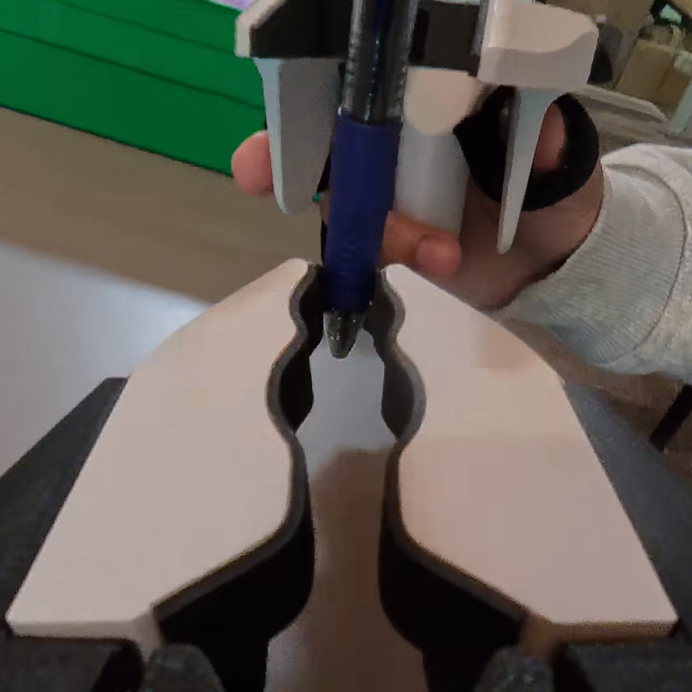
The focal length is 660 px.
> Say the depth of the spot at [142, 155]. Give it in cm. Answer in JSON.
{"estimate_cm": 41.0}
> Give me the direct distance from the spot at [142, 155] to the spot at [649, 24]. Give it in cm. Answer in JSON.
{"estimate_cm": 479.8}
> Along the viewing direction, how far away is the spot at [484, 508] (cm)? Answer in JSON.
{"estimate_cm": 7.6}
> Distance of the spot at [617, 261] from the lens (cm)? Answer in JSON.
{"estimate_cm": 27.7}
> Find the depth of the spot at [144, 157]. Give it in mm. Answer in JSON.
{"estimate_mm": 407}
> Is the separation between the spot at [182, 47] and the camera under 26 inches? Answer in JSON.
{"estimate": true}
